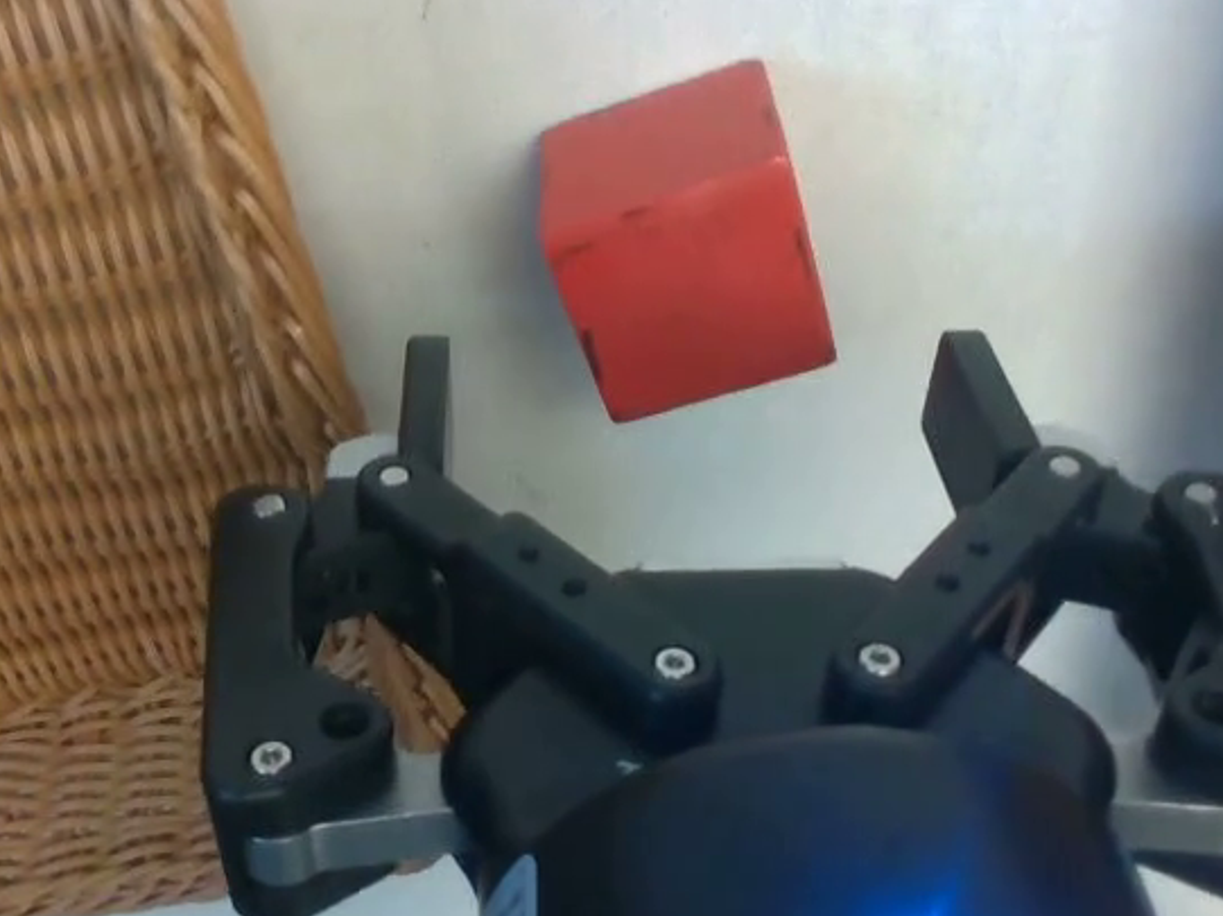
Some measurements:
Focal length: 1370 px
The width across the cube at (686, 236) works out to 5 cm.
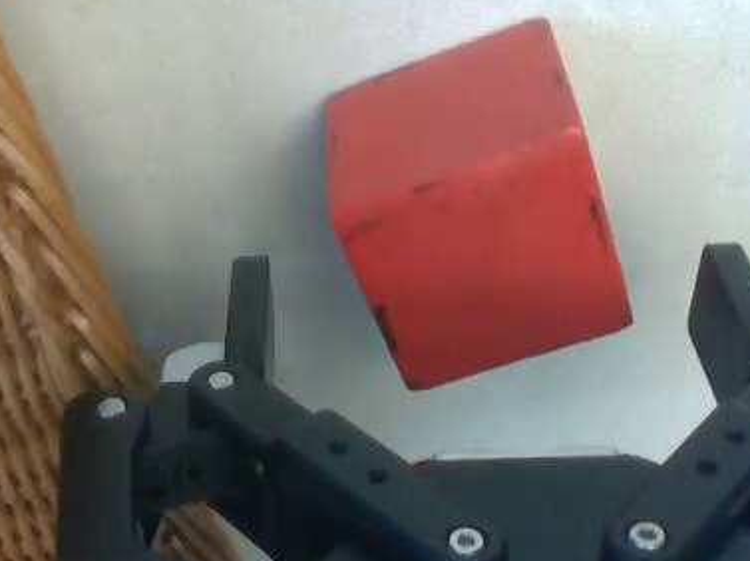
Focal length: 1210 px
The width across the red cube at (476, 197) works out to 5 cm.
